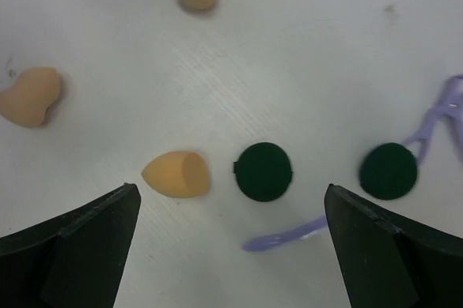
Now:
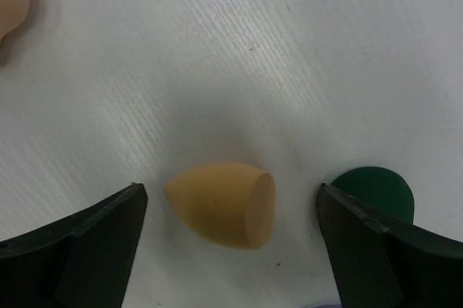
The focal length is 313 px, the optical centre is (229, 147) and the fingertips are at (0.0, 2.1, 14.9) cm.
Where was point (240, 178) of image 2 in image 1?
[176, 159]
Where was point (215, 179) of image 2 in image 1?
[165, 161]
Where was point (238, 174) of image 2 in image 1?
[176, 157]
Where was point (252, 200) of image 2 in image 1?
[184, 171]
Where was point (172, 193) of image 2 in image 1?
[146, 174]
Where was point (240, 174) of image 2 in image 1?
[177, 158]
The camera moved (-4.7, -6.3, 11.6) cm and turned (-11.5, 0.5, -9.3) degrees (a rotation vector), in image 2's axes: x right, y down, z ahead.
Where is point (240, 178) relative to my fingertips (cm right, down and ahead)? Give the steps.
Match in image 1: (176, 159)
Lens distortion: small
Corrected for the turn = (176, 159) rotated by (11.5, -0.5, 9.3) degrees = (176, 87)
Disparity in y = 87 − 178 = -91 px
Pixels from centre = 87 − 147 = -60 px
Depth = (focal length × move down − pixels from centre × move ahead) / disparity = (313 × (-6.3) − (-60) × 11.6) / (-91) = (-1971.9 − (-696)) / (-91) = -1275.9 / (-91) = 14.0 cm
Right of the camera = (x − centre x) × depth / focal length = (240 − 229) × 14.0 / 313 = 0.5 cm
Down from the camera = (y − centre y) × depth / focal length = (178 − 147) × 14.0 / 313 = 1.4 cm
From the fingertips = (right, down, depth) − fingertips = (0.5, 1.4, 14.0) − (0.0, 2.1, 14.9) = (0.5, -0.7, -0.9) cm
Would closing now pinch that exact spot? maybe
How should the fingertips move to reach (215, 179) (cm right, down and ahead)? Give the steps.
Match in image 1: (165, 161)
Lens distortion: small
Corrected for the turn = (165, 161) rotated by (11.5, -0.5, 9.3) degrees = (165, 87)
Disparity in y = 87 − 179 = -92 px
Pixels from centre = 87 − 147 = -60 px
Depth = (focal length × move down − pixels from centre × move ahead) / disparity = (313 × (-6.3) − (-60) × 11.6) / (-92) = (-1971.9 − (-696)) / (-92) = -1275.9 / (-92) = 13.9 cm
Right of the camera = (x − centre x) × depth / focal length = (215 − 229) × 13.9 / 313 = -0.6 cm
Down from the camera = (y − centre y) × depth / focal length = (179 − 147) × 13.9 / 313 = 1.4 cm
From the fingertips = (right, down, depth) − fingertips = (-0.6, 1.4, 13.9) − (0.0, 2.1, 14.9) = (-0.6, -0.7, -1.0) cm
Would closing now pinch that exact spot? maybe
